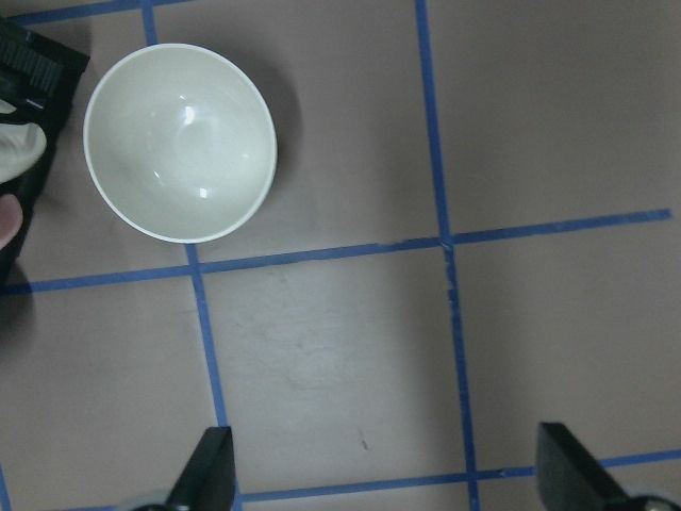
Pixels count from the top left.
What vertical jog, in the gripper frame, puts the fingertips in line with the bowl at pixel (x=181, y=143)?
12.8 cm up
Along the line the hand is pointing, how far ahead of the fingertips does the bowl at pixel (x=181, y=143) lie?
about 30.6 cm
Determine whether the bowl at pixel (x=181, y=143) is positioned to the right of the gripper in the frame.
no
